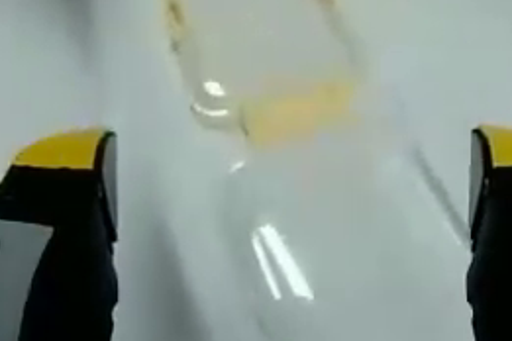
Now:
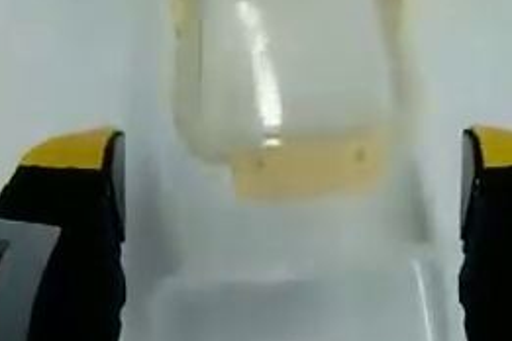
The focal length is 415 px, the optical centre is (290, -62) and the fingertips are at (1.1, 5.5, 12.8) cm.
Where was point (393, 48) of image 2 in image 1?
[340, 34]
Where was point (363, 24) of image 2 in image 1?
[311, 18]
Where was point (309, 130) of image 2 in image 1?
[290, 94]
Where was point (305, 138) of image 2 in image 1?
[288, 100]
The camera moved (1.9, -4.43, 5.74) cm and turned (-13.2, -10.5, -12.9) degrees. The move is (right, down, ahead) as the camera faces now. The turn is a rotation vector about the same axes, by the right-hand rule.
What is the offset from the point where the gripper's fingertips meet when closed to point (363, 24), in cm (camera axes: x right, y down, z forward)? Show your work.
Match in image 1: (311, 18)
Lens distortion: small
Without the rotation = (311, 18) rotated by (13.2, 10.5, 12.9) degrees = (379, -66)
Shift in y = -66 − 24 = -90 px
Pixels from centre = -66 − (-62) = -4 px
Depth = (focal length × move down − pixels from centre × move ahead) / shift = (415 × (-4.43) − (-4) × 5.74) / (-90) = (-1838.45 − (-22.96)) / (-90) = -1815.49 / (-90) = 20.2 cm
Right of the camera ≈ 3.7 cm
Down from the camera ≈ 4.3 cm
Offset = (right, down, depth) − fingertips = (3.7, 4.3, 20.2) − (1.1, 5.5, 12.8) = (2.6, -1.2, 7.4) cm
Between the fingers? no
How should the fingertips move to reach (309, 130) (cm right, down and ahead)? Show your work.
Match in image 1: (290, 94)
Lens distortion: large, but it has little effect on this depth
Without the rotation = (290, 94) rotated by (13.2, 10.5, 12.9) degrees = (341, -2)
Shift in y = -2 − 130 = -132 px
Pixels from centre = -2 − (-62) = 60 px
Depth = (focal length × move down − pixels from centre × move ahead) / shift = (415 × (-4.43) − 60 × 5.74) / (-132) = (-1838.45 − 344.4) / (-132) = -2182.85 / (-132) = 16.5 cm
Right of the camera ≈ 0.8 cm
Down from the camera ≈ 8.3 cm
Offset = (right, down, depth) − fingertips = (0.8, 8.3, 16.5) − (1.1, 5.5, 12.8) = (-0.3, 2.8, 3.7) cm
Between the fingers? no
